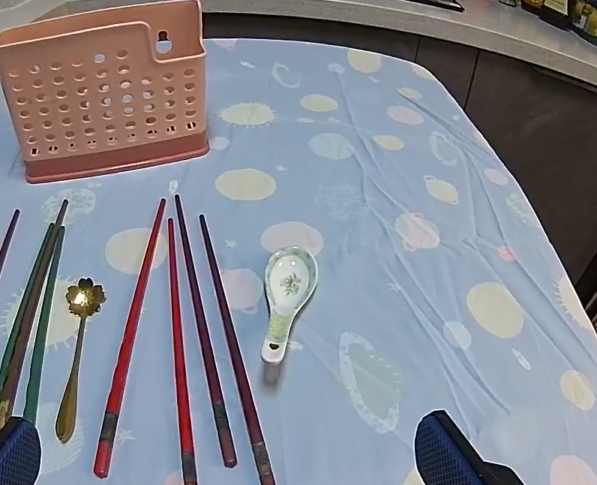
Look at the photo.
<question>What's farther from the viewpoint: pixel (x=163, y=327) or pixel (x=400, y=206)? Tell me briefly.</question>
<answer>That would be pixel (x=400, y=206).</answer>
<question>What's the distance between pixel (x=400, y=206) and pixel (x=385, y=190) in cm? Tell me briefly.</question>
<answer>About 2.3 centimeters.</answer>
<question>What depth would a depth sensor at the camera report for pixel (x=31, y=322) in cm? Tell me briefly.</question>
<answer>It's roughly 27.9 centimeters from the lens.</answer>
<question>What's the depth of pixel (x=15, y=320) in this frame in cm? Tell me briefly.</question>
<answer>About 27.5 centimeters.</answer>
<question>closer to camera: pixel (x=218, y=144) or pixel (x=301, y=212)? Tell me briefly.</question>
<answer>Pixel (x=301, y=212) is closest.</answer>
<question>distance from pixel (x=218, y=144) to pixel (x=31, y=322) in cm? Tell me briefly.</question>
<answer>About 26.0 centimeters apart.</answer>
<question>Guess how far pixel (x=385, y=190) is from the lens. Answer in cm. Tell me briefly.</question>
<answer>43.0 centimeters or so.</answer>
